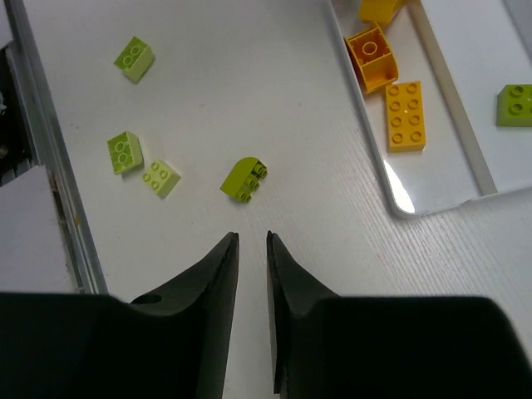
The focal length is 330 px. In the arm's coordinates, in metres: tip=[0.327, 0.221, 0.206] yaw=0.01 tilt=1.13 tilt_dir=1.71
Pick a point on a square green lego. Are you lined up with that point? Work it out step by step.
Square green lego: pixel (160, 178)
Spot straight below the gripper: (309, 261)
Gap right in the picture ≈ -0.168 m
Gap up in the picture ≈ 0.095 m
Picture right, in the arm's axes = (cos(yaw), sin(yaw)) = (cos(0.01), sin(0.01)) = (1.000, 0.010)
Picture up, in the arm's axes = (-sin(yaw), cos(yaw)) = (-0.010, 1.000)
Move = gap right · picture right + gap up · picture up = -0.168 · (1.000, 0.010) + 0.095 · (-0.010, 1.000) = (-0.169, 0.093) m
Goal = tip + move = (0.327, 0.221) + (-0.169, 0.093) = (0.158, 0.314) m
Length of the move = √((-0.169)² + 0.093²) = 0.193 m
Lined up (within 0.02 m)? 0.193 ≥ 0.02, so no
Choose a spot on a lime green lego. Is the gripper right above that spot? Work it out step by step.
Lime green lego: pixel (135, 58)
Spot straight below the gripper: (309, 261)
Gap right in the picture ≈ -0.217 m
Gap up in the picture ≈ 0.260 m
Picture right, in the arm's axes = (cos(yaw), sin(yaw)) = (cos(0.01), sin(0.01)) = (1.000, 0.010)
Picture up, in the arm's axes = (-sin(yaw), cos(yaw)) = (-0.010, 1.000)
Move = gap right · picture right + gap up · picture up = -0.217 · (1.000, 0.010) + 0.260 · (-0.010, 1.000) = (-0.220, 0.258) m
Goal = tip + move = (0.327, 0.221) + (-0.220, 0.258) = (0.107, 0.479) m
Length of the move = √((-0.220)² + 0.258²) = 0.339 m
Lined up (within 0.02 m)? 0.339 ≥ 0.02, so no
